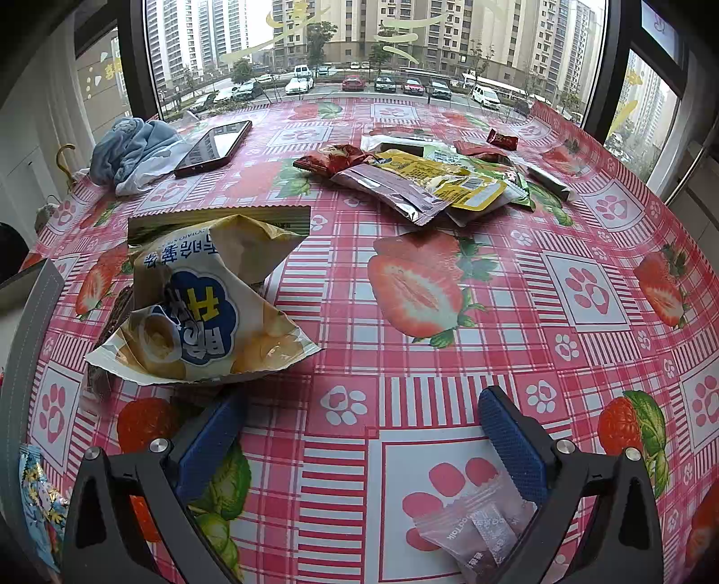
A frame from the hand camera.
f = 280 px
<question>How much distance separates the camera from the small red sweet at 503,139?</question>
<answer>30.1 cm</answer>
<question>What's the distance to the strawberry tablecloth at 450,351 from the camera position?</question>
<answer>12.9 cm</answer>
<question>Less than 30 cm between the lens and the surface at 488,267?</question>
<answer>yes</answer>
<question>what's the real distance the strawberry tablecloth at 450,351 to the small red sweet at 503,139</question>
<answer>34.2 cm</answer>
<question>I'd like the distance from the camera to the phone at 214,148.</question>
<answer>26.5 cm</answer>
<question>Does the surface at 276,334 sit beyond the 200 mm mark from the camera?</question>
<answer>no</answer>
